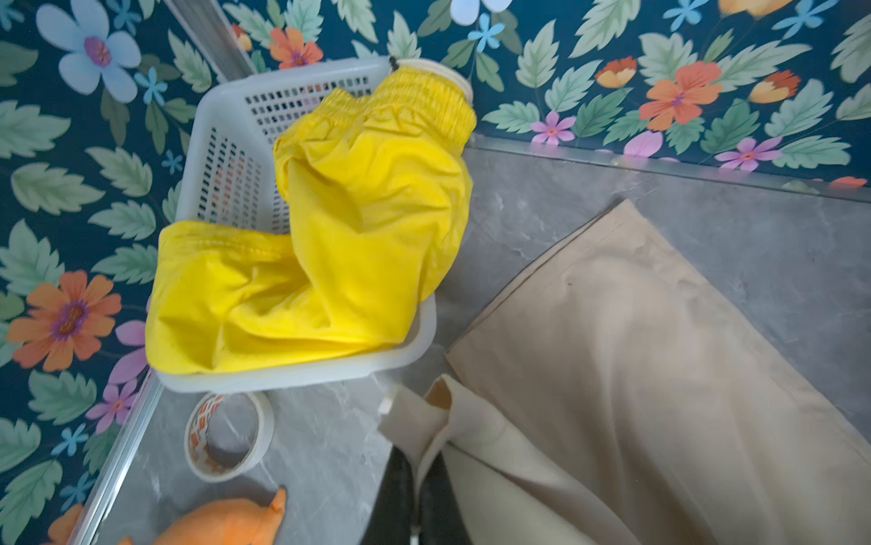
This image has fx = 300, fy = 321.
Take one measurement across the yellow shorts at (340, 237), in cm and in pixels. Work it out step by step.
Physical size ≈ 37.9 cm
Edge pixels: (175, 373), (473, 130)
Size in the image = √((473 − 175)² + (373 − 130)²) = 385 px
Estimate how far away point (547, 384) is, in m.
0.341
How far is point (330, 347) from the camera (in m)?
0.271
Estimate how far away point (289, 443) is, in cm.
34.8
